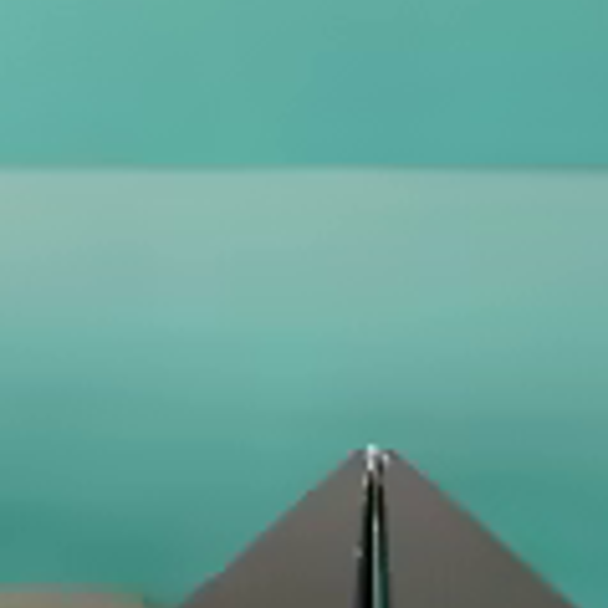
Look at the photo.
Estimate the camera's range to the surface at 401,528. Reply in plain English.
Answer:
Close to 13.9 centimeters.
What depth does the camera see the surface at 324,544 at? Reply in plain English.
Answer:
It's roughly 13.3 centimeters from the lens.
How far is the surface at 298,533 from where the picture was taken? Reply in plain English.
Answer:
Around 13.7 centimeters.
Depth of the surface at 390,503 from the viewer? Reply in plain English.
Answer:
It's roughly 14.9 centimeters from the lens.
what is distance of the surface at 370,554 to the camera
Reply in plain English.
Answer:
Approximately 14.9 centimeters.
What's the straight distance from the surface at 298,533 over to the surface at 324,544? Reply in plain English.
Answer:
About 0.5 centimeters.
